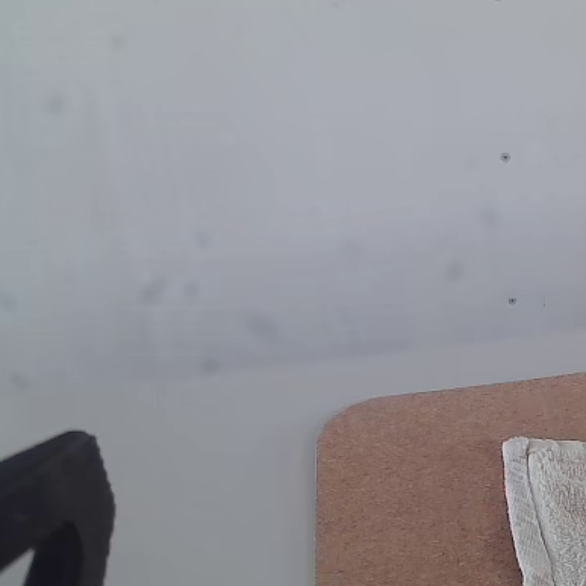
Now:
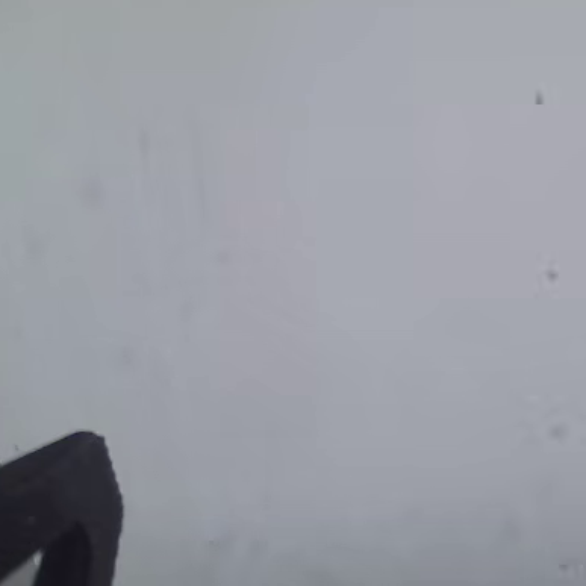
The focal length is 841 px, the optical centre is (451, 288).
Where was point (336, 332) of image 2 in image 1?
[264, 51]
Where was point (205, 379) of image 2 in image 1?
[129, 112]
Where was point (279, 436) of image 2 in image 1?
[206, 166]
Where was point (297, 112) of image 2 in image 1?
out of view
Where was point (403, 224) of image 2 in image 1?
out of view
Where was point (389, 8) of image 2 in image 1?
out of view
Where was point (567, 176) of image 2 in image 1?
out of view
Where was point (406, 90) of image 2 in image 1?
out of view
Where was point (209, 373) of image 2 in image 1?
[133, 105]
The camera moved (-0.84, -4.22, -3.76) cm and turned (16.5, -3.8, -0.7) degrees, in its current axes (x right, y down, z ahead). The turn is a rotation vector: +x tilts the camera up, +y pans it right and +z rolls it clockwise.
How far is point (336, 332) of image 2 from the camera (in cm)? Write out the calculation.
Same point in image 1: (264, 51)
Lens distortion: too large to triangulate
Estimated depth ≈ 74.0 cm
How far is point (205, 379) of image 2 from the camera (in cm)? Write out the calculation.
Same point in image 1: (129, 112)
Lens distortion: too large to triangulate
Estimated depth ≈ 74.4 cm
